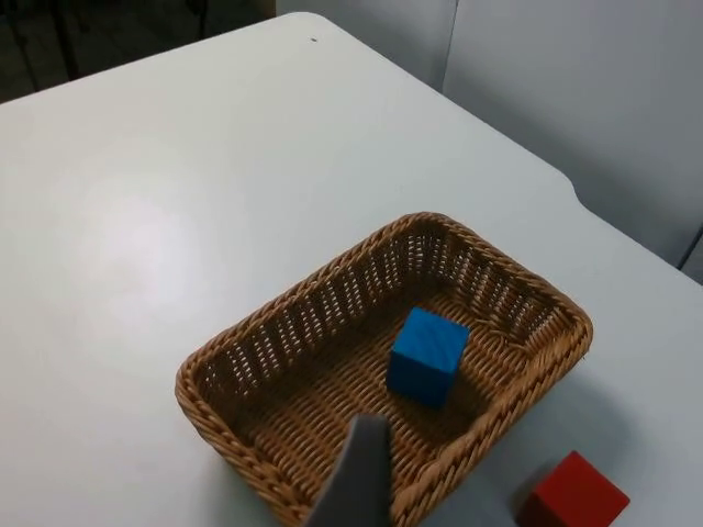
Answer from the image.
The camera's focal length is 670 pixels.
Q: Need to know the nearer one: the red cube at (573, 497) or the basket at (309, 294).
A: red cube
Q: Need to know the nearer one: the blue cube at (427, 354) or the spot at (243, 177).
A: blue cube at (427, 354)
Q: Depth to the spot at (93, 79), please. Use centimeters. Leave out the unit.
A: 84.0
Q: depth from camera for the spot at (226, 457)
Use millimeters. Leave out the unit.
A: 433
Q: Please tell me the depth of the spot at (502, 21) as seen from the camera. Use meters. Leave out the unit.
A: 0.815
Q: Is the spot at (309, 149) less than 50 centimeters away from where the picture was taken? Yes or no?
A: no
